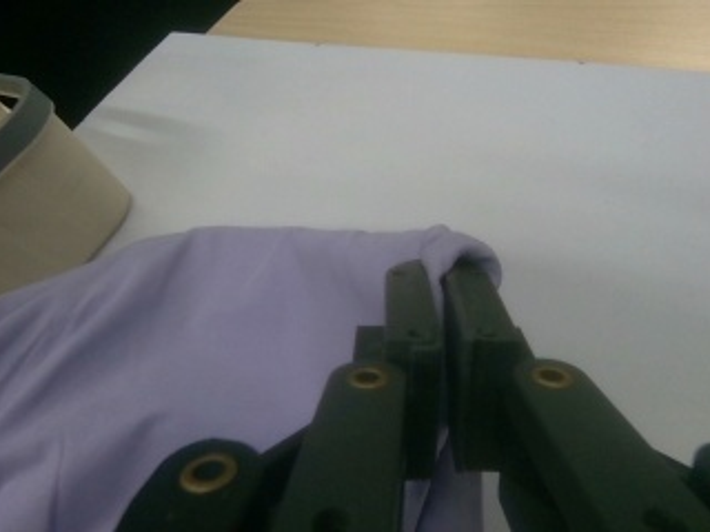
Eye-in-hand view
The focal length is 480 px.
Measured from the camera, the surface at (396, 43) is 14.6 inches away.
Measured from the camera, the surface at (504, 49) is 12.5 inches away.
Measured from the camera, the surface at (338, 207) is 10.6 inches away.
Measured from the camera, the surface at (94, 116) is 17.5 inches away.
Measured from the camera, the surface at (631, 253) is 7.5 inches away.
